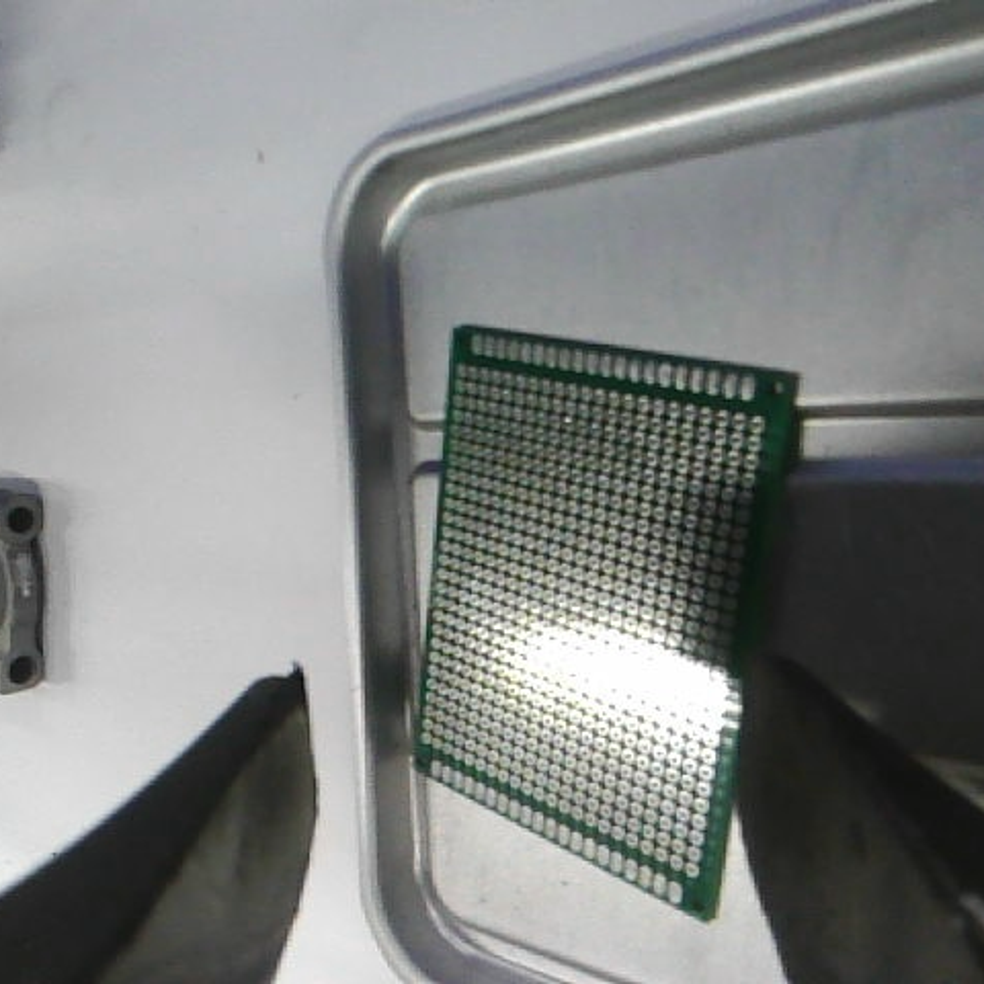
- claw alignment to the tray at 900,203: Right 1.8 inches / up 2.3 inches
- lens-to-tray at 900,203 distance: 4.9 inches
